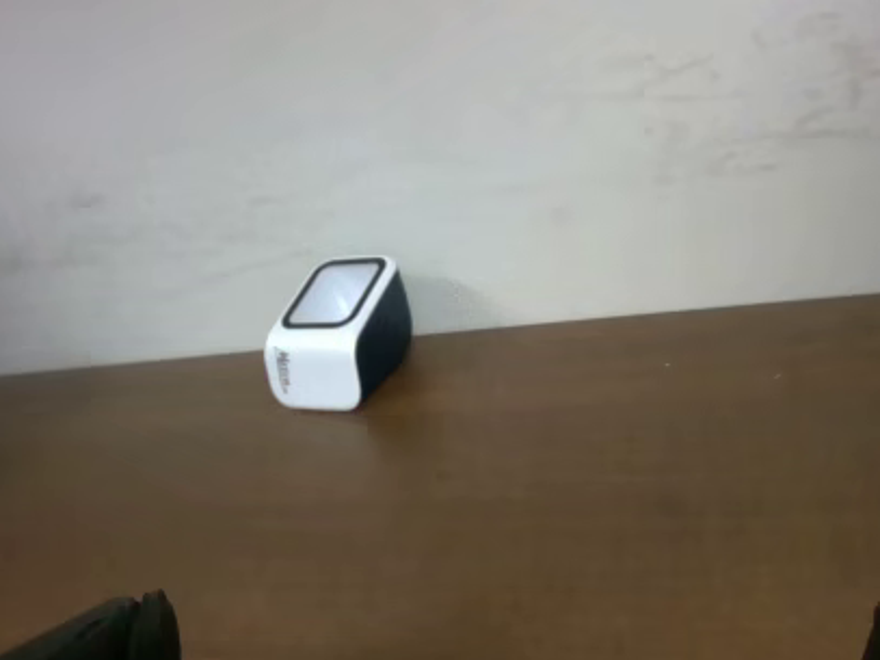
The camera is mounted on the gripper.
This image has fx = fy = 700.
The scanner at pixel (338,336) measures 12 centimetres across.
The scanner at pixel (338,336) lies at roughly 54 centimetres from the camera.
